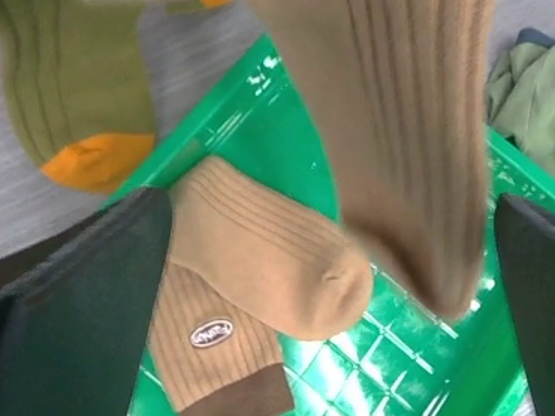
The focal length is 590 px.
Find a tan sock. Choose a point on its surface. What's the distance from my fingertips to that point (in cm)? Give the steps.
Where the fingertips would meet: pixel (332, 203), depth ≈ 14.9 cm
Tan sock: pixel (278, 259), depth ≈ 37.2 cm
Forward = object depth - fingertip depth = 37.2 - 14.9 = 22.3 cm
Right of the fingertips ≈ -3.9 cm
Down from the fingertips ≈ 6.3 cm
Distance = √(forward² + right² + down²) = √(22.3² + (-3.9)² + 6.3²) = 23.5 cm
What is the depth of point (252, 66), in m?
0.345
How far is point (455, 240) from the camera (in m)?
0.132
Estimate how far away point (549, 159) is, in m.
0.399
